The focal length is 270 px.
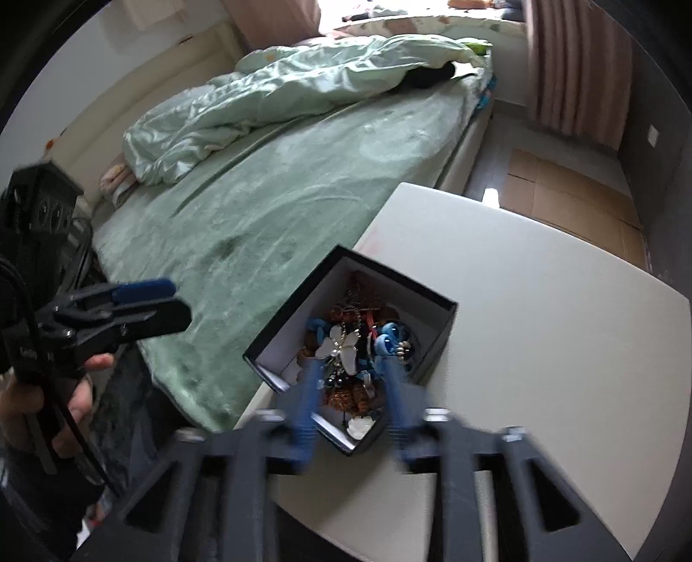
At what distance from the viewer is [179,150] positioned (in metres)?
0.590

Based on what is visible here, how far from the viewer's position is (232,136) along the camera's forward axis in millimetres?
602

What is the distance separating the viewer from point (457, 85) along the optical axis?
494 millimetres

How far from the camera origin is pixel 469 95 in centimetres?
52.7

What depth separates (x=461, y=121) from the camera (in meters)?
0.496

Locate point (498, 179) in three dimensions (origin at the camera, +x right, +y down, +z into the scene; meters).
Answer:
(0.588, -0.468, 0.856)

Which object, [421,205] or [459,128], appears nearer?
[421,205]

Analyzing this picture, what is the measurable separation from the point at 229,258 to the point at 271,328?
0.186 meters

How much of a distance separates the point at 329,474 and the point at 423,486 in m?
0.071

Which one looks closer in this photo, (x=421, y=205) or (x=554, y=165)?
(x=421, y=205)

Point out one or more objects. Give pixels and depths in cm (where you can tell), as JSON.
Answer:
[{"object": "black open box", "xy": [277, 341], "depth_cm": 19.5}, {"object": "green blanket", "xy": [267, 224], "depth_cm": 33.3}, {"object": "white table", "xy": [540, 294], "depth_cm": 19.5}, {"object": "rumpled duvet", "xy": [267, 95], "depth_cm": 51.2}, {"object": "brown floor", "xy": [571, 194]}, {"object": "white butterfly brooch", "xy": [339, 344], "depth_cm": 19.0}]

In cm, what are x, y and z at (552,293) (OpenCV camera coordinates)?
(18.4, -0.4, 19.1)

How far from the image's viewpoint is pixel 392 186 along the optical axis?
1.071 ft

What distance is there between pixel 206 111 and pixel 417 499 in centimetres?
101.6

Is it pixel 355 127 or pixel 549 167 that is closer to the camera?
pixel 355 127

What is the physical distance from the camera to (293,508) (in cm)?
15.9

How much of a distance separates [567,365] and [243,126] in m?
0.845

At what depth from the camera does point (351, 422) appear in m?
0.170
